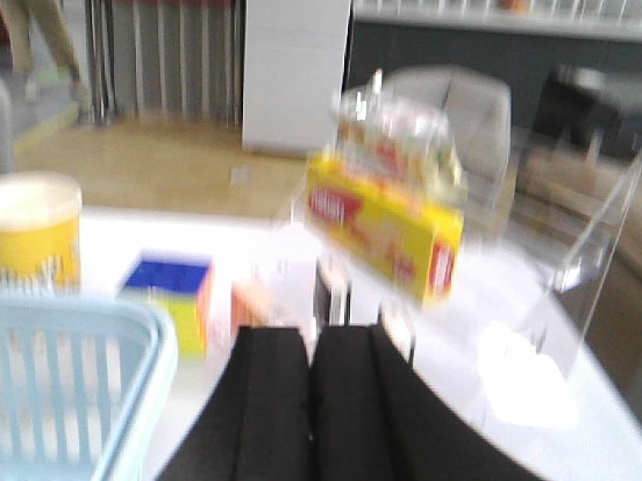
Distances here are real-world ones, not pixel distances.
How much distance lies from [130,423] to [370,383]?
29.0 cm

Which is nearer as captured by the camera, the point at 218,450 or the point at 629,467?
the point at 218,450

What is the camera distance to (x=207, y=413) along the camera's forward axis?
0.279 feet

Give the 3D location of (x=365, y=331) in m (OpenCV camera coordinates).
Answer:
(0.009, 0.017, 0.111)

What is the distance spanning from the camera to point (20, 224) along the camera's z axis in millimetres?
564

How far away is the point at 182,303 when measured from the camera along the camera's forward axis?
618 mm

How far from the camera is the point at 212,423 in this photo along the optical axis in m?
0.08

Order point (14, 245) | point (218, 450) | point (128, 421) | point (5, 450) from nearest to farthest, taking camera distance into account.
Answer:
1. point (218, 450)
2. point (128, 421)
3. point (5, 450)
4. point (14, 245)

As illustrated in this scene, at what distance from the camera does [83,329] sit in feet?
1.43

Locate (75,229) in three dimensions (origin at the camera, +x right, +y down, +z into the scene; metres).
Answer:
(-0.269, -0.012, 0.620)

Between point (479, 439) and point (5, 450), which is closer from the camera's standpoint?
point (479, 439)

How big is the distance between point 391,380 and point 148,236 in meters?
0.90

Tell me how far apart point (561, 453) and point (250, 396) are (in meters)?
0.61

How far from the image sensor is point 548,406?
0.67 m

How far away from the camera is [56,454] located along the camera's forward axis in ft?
1.59

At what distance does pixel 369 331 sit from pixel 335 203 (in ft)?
1.66

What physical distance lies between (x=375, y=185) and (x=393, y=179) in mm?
20

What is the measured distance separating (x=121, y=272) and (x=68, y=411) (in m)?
0.40

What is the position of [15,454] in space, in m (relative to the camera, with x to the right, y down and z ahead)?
(-0.256, 0.179, 0.484)

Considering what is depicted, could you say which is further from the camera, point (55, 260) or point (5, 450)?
point (55, 260)

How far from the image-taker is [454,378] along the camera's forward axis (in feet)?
2.27

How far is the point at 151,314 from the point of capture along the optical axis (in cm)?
44.4

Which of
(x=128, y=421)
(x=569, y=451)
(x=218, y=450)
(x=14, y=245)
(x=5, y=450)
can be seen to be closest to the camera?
(x=218, y=450)
